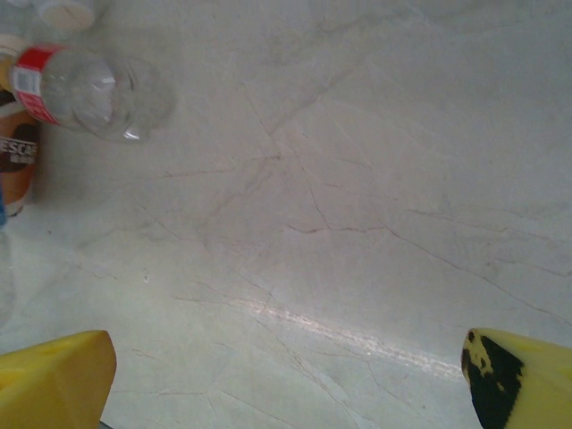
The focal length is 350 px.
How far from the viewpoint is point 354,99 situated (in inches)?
8.26

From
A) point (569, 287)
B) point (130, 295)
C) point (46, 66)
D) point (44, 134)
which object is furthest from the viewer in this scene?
point (44, 134)

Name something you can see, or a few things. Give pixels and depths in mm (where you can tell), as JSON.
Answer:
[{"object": "brown bottle", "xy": [18, 155], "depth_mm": 321}, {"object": "red-labelled clear bottle", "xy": [98, 84]}]

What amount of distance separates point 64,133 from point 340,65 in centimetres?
26.8

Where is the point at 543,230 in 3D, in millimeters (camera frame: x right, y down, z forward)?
(132, 7, 174)

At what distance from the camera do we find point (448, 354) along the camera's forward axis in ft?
0.655

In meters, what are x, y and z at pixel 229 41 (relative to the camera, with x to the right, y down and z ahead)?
(-0.037, -0.121, 0.243)

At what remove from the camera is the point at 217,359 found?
0.898ft

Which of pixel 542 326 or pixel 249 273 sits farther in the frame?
pixel 249 273

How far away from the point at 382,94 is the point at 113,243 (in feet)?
0.839

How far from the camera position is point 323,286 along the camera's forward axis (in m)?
0.229

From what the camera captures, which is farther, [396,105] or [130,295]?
[130,295]

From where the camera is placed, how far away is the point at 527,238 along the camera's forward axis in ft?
0.583

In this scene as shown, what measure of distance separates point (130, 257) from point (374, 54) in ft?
0.815

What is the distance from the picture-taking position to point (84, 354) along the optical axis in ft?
0.265

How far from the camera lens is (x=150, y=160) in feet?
0.934

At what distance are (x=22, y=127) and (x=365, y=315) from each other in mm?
339

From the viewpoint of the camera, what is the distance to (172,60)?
0.873ft
